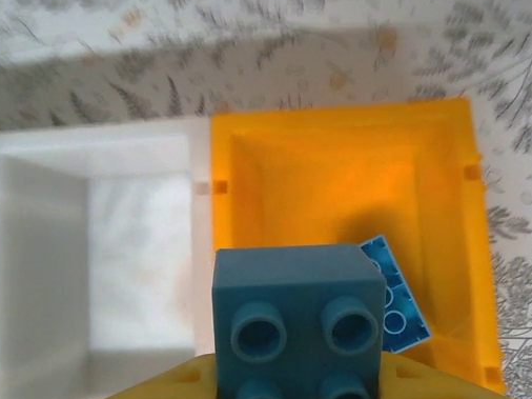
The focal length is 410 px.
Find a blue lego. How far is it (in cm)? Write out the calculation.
Pixel: (298, 351)
Opposite edges: (217, 358), (380, 358)
Apparent size = 380 - 217 = 163 px
Real size ≈ 3.0 cm
Depth = focal length · real size / apparent size = 410 · 3.0 / 163 = 7.5 cm
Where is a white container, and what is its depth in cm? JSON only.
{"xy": [87, 251], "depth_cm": 27.8}
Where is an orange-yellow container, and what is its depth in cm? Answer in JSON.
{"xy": [473, 242], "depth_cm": 18.4}
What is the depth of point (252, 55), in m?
0.276
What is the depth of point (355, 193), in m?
0.260
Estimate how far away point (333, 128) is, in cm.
19.0
